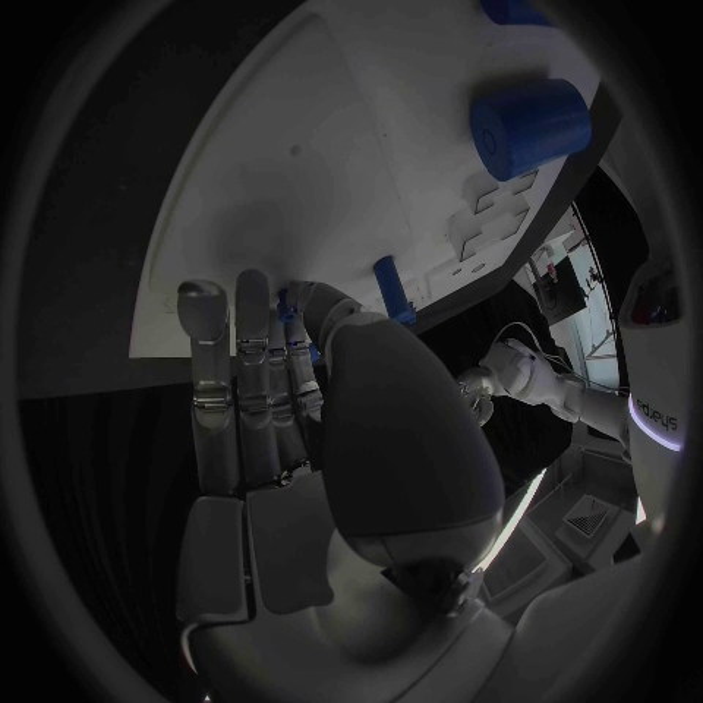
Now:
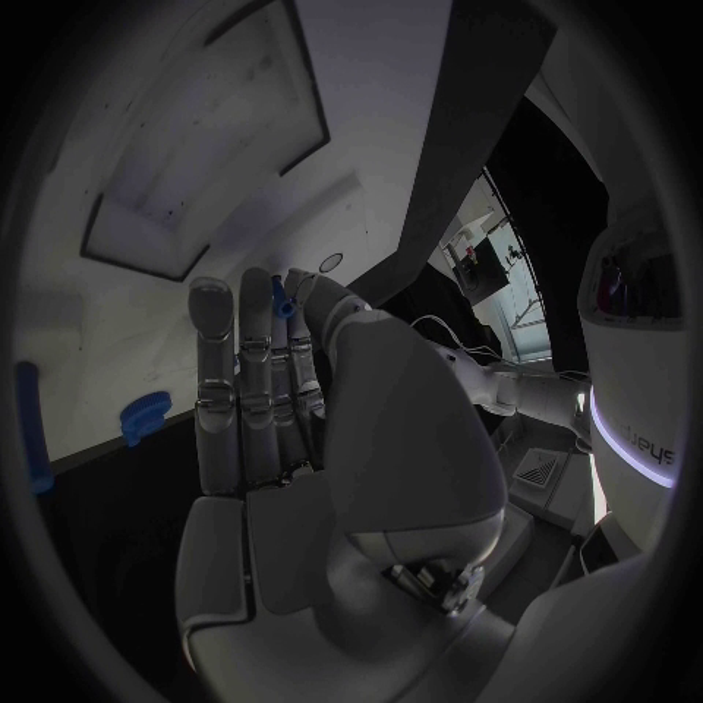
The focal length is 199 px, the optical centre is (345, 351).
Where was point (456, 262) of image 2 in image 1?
[536, 278]
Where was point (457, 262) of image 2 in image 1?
[537, 278]
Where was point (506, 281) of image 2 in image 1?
[583, 305]
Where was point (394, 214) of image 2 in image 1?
[511, 246]
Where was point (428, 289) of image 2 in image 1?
[509, 301]
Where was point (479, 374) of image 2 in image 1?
[553, 378]
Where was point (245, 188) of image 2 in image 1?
[492, 240]
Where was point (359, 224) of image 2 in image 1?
[497, 250]
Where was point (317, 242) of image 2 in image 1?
[480, 256]
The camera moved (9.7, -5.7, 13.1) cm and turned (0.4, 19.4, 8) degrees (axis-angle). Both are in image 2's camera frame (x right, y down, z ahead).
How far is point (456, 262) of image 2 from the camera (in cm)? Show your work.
In image 1: (536, 278)
Lens distortion: too large to triangulate
Depth ≈ 144.5 cm
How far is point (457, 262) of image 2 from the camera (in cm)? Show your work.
In image 1: (537, 278)
Lens distortion: too large to triangulate
Depth ≈ 143.8 cm
